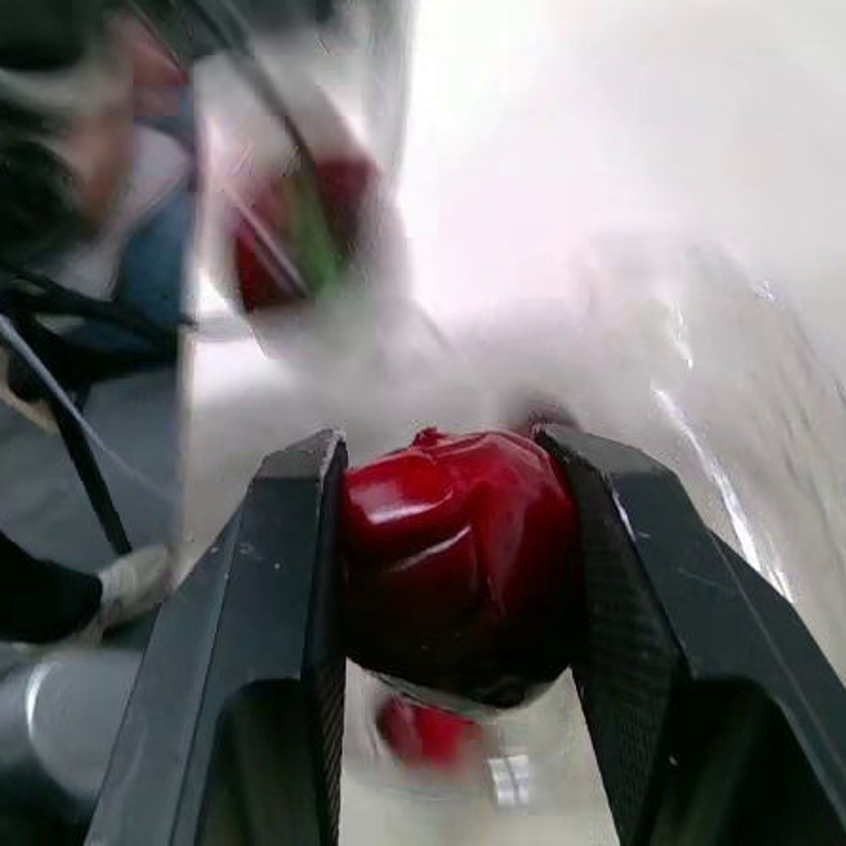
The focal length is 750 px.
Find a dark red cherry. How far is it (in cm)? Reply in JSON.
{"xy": [453, 559], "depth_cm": 7.5}
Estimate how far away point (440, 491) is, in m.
0.077
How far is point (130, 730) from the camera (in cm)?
5.7
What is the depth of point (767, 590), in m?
0.064
